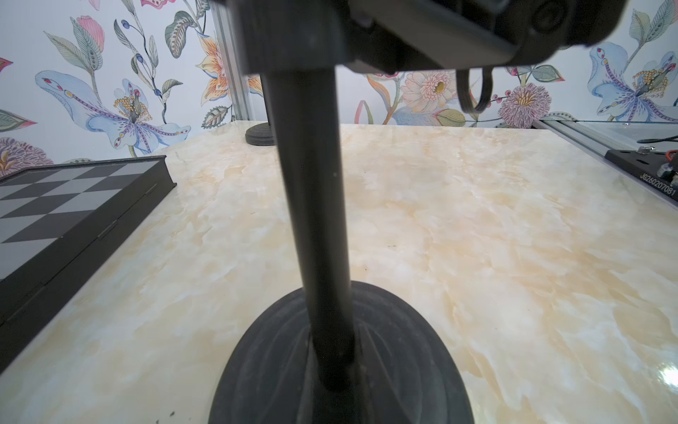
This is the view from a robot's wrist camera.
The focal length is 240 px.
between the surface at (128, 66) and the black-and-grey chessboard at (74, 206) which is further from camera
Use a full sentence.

Ranking the surface at (128, 66) and the black-and-grey chessboard at (74, 206) by depth, the farther comes out as the surface at (128, 66).

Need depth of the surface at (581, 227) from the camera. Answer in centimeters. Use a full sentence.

The range from the camera to the surface at (581, 227) is 21.3 centimeters.

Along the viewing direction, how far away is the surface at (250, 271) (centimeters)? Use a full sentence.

Looking through the camera, the surface at (250, 271) is about 18.6 centimeters away.

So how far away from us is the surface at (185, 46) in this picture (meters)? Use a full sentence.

The surface at (185, 46) has a depth from the camera of 0.526 meters.

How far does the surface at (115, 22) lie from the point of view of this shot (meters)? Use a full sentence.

Along the camera's viewing axis, the surface at (115, 22) is 0.400 meters out.

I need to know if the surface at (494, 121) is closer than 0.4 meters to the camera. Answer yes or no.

no

